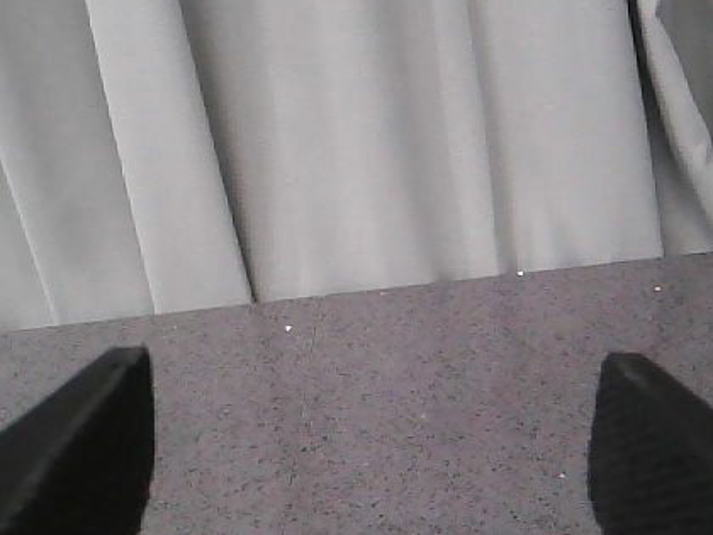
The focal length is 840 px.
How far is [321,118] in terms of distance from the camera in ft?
2.396

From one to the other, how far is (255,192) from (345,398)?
21.7cm

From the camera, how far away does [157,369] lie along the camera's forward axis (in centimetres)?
72.9

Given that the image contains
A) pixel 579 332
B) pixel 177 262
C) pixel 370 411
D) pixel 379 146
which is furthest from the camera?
pixel 177 262

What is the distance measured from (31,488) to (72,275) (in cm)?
75.3

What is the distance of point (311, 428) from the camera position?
625mm

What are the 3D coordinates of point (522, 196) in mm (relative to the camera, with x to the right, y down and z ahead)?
(149, -64, 757)

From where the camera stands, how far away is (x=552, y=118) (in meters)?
0.714

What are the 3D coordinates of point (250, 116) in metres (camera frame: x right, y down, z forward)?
(-0.093, -0.132, 0.737)

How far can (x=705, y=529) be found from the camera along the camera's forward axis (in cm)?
8.8

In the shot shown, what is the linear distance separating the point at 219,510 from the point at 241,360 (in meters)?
0.171

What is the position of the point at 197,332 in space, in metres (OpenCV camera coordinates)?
(-0.142, 0.057, 0.772)

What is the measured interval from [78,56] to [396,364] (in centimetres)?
37.0

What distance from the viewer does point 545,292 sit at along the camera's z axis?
738 mm

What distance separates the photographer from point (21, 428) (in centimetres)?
9.4

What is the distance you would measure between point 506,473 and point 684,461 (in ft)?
1.570

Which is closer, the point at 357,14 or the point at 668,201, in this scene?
the point at 357,14

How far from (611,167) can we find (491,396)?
9.38 inches

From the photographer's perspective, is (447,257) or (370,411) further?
(447,257)

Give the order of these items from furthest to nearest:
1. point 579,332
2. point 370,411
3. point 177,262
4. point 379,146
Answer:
point 177,262, point 379,146, point 579,332, point 370,411

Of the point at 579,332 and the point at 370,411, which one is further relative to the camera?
the point at 579,332

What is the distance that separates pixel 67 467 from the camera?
91 mm

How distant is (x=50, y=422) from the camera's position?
9.5 cm
